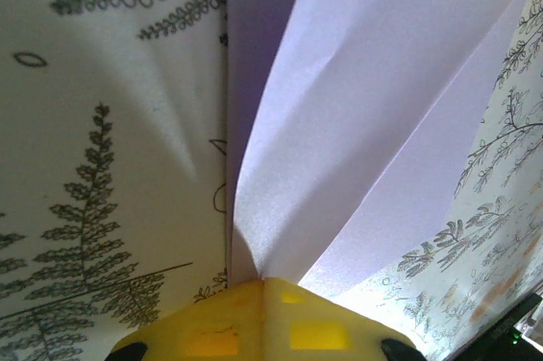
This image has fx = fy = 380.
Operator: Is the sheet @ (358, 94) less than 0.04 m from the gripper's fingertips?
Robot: No.
